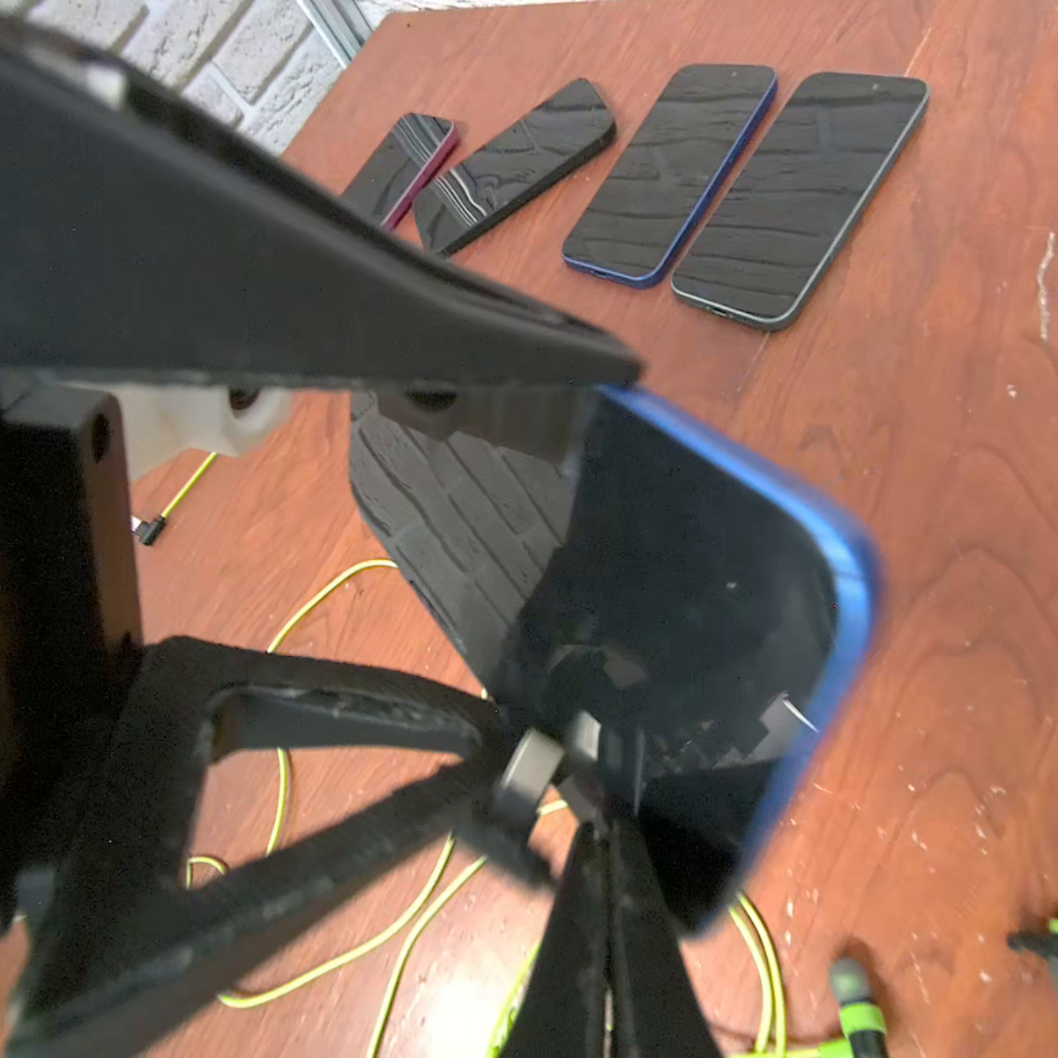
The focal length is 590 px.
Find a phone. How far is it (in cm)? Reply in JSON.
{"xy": [649, 204], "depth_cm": 33.1}
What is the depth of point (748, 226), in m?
0.302
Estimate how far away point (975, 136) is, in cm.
28.1
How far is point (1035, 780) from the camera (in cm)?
18.3
